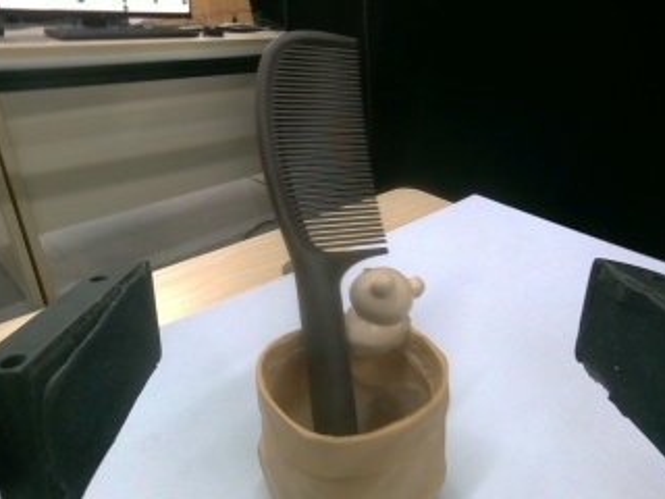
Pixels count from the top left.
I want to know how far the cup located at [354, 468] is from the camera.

0.154 metres, roughly.

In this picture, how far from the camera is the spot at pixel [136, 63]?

0.896 metres from the camera.

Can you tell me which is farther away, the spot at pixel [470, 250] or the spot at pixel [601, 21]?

Probably the spot at pixel [601, 21].

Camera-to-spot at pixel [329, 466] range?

Looks like 0.153 metres.

